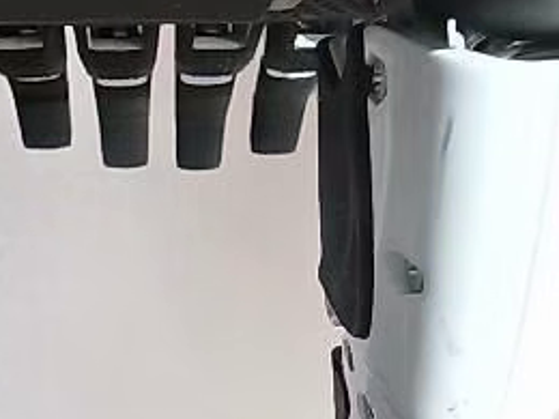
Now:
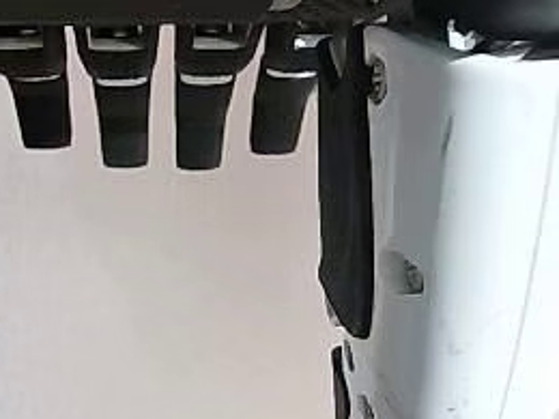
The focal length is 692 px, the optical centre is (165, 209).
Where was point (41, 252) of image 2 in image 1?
[82, 182]
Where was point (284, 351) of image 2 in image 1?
[311, 324]
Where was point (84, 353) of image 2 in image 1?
[112, 290]
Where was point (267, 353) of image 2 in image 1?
[294, 323]
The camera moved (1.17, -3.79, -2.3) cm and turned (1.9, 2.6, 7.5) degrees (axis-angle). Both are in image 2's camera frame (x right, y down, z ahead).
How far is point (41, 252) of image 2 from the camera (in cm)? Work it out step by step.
Match in image 1: (82, 182)
Lens distortion: small
Corrected for the turn = (82, 182) rotated by (-1.9, -2.6, -7.5) degrees = (49, 218)
Shift in y = 218 - 252 = -34 px
Pixels from centre = 218 - 209 = 9 px
Depth = (focal length * move down - pixels from centre * move ahead) / shift = (692 * (-3.79) - 9 * (-2.3)) / (-34) = (-2622.68 - (-20.7)) / (-34) = -2601.98 / (-34) = 76.5 cm
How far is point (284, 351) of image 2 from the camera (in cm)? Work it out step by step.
Match in image 1: (311, 324)
Lens distortion: small
Corrected for the turn = (311, 324) rotated by (-1.9, -2.6, -7.5) degrees = (294, 329)
Shift in y = 329 - 351 = -22 px
Pixels from centre = 329 - 209 = 120 px
Depth = (focal length * move down - pixels from centre * move ahead) / shift = (692 * (-3.79) - 120 * (-2.3)) / (-22) = (-2622.68 - (-276)) / (-22) = -2346.68 / (-22) = 106.7 cm
